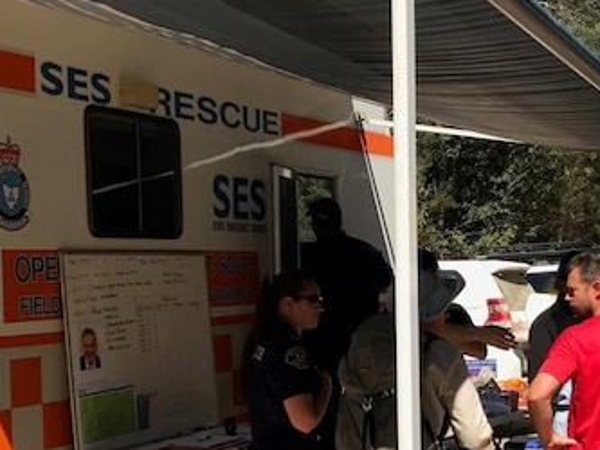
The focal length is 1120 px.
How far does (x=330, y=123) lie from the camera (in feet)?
23.7

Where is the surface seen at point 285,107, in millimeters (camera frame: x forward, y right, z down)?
(6669, -79, -686)

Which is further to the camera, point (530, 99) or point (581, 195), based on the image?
point (581, 195)

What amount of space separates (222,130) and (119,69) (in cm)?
88

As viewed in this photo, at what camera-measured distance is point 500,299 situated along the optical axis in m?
9.76

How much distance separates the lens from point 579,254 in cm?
450

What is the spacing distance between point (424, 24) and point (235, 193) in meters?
1.93

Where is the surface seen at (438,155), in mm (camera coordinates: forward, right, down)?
(22443, 2778, -1377)

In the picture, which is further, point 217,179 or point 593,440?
point 217,179

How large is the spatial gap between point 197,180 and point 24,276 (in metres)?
1.36

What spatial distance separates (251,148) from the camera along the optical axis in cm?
629

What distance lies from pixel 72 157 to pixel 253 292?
1.63m

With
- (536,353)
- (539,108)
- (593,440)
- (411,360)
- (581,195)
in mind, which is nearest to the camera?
(411,360)

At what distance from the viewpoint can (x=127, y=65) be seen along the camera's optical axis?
17.5ft

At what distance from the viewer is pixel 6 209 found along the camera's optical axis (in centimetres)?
460

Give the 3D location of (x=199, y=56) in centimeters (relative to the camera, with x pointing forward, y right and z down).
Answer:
(582, -50, -85)

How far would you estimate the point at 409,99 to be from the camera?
317cm

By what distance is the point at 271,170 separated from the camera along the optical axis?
6508 mm

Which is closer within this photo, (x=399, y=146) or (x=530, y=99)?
(x=399, y=146)

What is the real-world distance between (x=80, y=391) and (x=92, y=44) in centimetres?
154

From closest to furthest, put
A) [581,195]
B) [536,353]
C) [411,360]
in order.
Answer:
[411,360], [536,353], [581,195]

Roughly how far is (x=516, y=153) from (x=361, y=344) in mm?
19405

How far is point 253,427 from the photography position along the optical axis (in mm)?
4706
